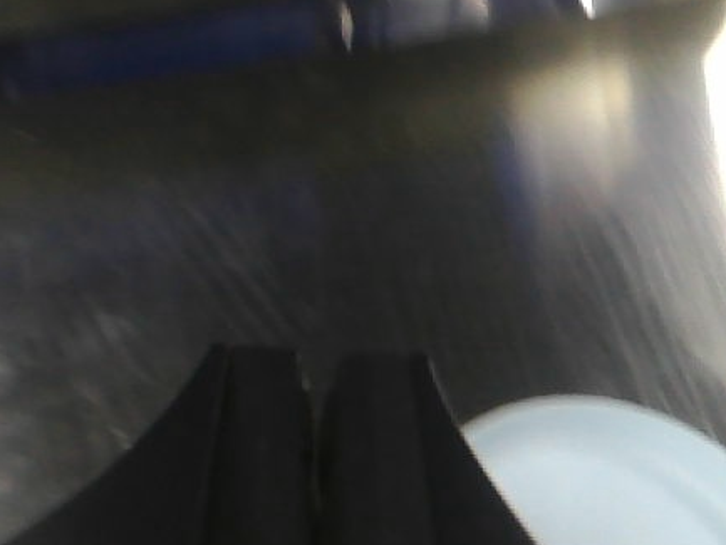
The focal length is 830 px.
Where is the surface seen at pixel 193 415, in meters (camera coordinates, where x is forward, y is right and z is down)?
(0.095, -0.019, 0.016)

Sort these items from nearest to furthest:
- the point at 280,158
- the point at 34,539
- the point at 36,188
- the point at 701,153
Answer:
the point at 34,539
the point at 36,188
the point at 280,158
the point at 701,153

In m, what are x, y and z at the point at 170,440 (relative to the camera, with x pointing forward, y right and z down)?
(0.090, -0.021, 0.018)

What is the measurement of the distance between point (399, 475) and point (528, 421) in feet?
0.879

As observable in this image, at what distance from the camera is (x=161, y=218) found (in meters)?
0.376

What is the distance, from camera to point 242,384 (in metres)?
0.104

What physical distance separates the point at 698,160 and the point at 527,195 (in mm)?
94

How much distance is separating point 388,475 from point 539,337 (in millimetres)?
296

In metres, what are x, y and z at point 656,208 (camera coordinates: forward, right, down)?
(0.415, 0.141, -0.031)

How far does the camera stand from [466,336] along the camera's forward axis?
14.69 inches

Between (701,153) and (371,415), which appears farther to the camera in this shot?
(701,153)

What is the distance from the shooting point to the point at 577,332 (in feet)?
1.242

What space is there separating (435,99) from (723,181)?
0.147m

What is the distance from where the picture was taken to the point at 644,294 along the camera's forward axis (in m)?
0.391

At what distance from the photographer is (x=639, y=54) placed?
46.1cm

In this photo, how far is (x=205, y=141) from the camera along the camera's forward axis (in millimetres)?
401

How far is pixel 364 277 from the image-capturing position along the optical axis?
1.243 feet

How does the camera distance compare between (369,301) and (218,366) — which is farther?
(369,301)

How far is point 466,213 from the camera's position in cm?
40.2

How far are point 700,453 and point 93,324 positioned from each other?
252 mm

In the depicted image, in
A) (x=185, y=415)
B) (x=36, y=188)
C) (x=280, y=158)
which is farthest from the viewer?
(x=280, y=158)

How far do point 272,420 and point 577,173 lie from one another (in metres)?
0.347

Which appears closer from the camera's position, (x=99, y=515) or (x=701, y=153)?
(x=99, y=515)
